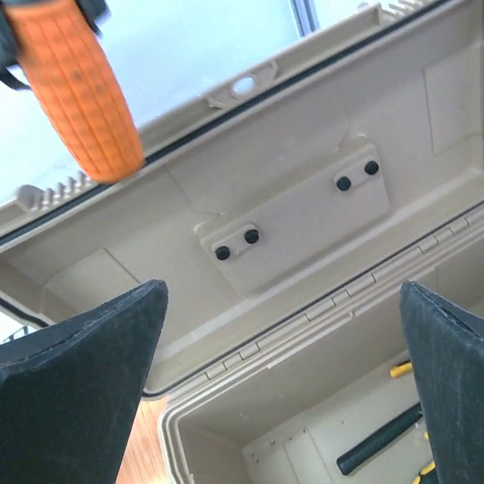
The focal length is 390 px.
| the orange handle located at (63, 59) left/right of gripper | Left |
| the orange handle depth along approach from the gripper tips | 4.3 cm |
